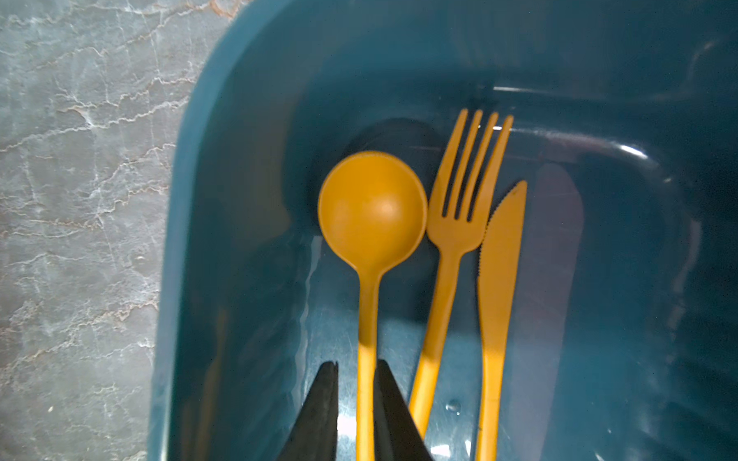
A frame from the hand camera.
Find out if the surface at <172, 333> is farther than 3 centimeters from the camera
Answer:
yes
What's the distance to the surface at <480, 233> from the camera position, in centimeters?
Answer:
It's 10.9 centimeters away.
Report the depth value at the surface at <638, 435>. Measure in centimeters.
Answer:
The surface at <638, 435> sits about 10.9 centimeters away.
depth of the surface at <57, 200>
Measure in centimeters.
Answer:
Depth: 13.5 centimeters.
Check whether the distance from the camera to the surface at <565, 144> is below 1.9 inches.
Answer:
no
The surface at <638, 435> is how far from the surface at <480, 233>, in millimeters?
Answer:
I'd say 90 millimeters.
